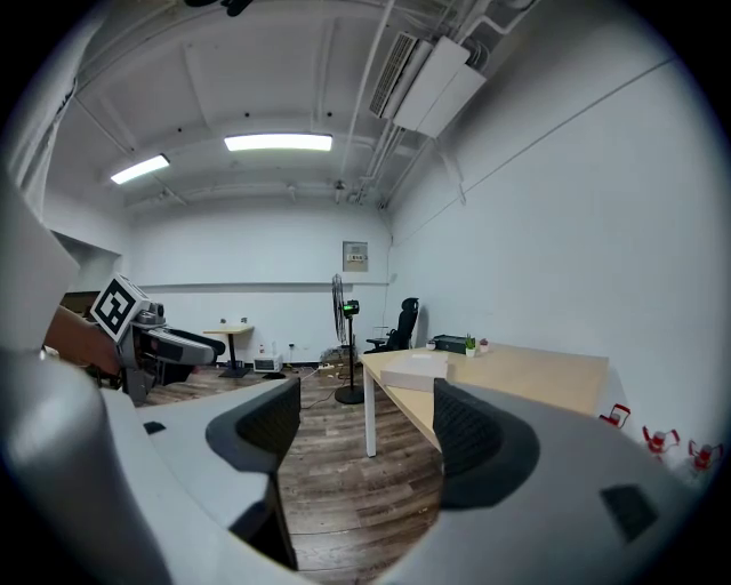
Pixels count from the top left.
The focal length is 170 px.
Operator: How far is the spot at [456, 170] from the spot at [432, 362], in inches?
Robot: About 75 inches apart.
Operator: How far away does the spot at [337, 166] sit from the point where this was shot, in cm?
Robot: The camera is 231 centimeters from the spot at [337, 166].
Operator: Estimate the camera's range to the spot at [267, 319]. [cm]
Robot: Looks like 254 centimeters.
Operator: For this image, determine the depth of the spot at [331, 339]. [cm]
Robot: Approximately 281 centimeters.
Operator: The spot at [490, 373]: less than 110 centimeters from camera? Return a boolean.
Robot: true
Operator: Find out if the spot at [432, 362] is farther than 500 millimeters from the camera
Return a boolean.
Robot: true
